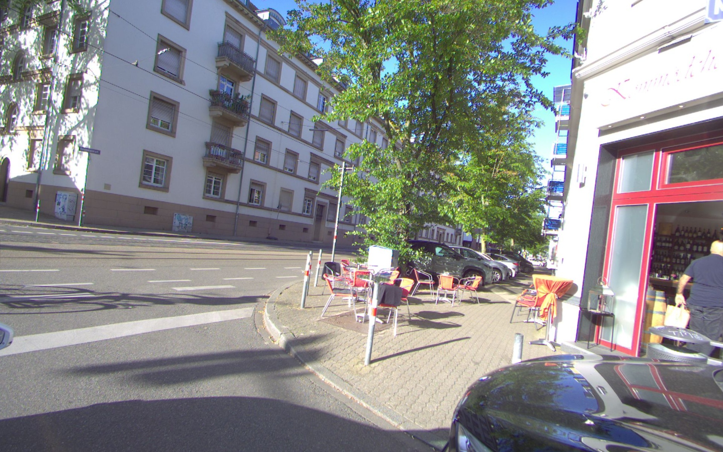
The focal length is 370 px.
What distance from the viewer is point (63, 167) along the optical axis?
65.7 feet

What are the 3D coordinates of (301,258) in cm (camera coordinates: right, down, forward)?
(-302, 104, 1834)

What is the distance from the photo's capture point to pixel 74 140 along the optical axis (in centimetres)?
1932

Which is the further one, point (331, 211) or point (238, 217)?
point (331, 211)

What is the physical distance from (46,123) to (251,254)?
14857 mm

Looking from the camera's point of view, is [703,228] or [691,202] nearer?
[691,202]

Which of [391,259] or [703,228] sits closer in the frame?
[391,259]

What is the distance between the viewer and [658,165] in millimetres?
5325

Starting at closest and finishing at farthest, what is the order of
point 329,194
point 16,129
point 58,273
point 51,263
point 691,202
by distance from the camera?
1. point 691,202
2. point 58,273
3. point 51,263
4. point 16,129
5. point 329,194

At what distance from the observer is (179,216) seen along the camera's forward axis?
74.8 feet

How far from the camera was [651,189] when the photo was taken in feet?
17.5

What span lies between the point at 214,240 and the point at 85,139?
8109mm

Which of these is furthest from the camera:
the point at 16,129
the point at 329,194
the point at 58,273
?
the point at 329,194

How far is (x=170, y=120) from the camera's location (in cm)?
2218

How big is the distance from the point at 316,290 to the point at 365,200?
12.3 feet

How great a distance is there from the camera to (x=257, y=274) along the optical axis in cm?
1132

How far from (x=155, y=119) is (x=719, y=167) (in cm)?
2448

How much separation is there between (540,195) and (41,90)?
39.6 m

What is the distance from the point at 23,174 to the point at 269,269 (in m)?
19.6

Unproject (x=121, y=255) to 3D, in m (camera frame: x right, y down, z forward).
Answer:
(-7.05, 0.54, 10.82)

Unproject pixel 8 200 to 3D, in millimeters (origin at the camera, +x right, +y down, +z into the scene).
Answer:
(-21522, -2106, 22517)

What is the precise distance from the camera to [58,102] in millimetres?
20242

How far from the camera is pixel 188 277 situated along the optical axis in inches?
355
